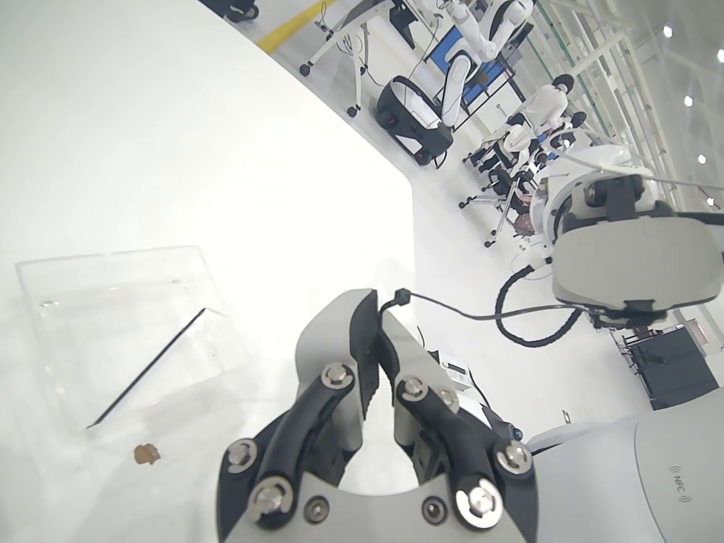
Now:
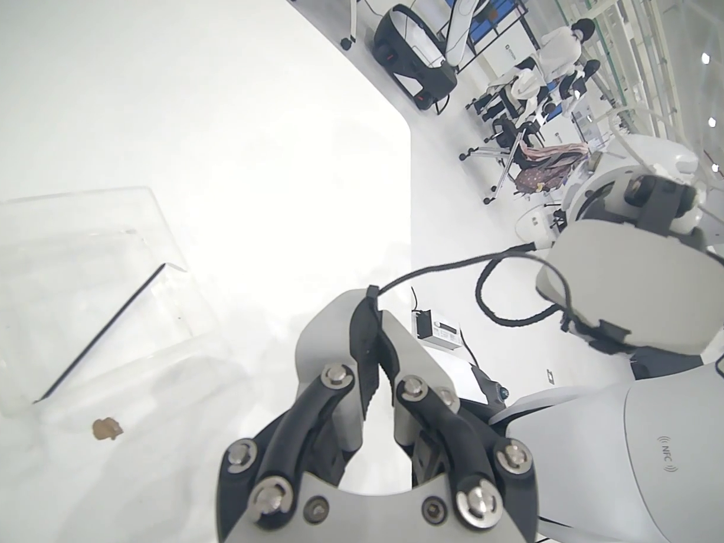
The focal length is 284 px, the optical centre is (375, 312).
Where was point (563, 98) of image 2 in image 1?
[553, 148]
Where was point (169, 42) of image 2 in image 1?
[209, 125]
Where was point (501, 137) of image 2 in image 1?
[497, 186]
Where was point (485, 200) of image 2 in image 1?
[486, 244]
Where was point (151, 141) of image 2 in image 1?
[195, 207]
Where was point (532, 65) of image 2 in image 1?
[522, 120]
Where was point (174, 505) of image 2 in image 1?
[201, 530]
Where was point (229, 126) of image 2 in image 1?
[257, 192]
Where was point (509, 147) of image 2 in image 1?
[505, 194]
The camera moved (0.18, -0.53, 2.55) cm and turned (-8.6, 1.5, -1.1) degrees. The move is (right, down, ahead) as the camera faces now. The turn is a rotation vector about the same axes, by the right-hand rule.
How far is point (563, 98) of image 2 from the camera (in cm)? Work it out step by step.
Same point in image 1: (553, 148)
Lens distortion: too large to triangulate
Depth by eye ≈ 315.4 cm
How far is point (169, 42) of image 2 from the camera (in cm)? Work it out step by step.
Same point in image 1: (209, 125)
Lens distortion: too large to triangulate
Depth by eye ≈ 23.3 cm
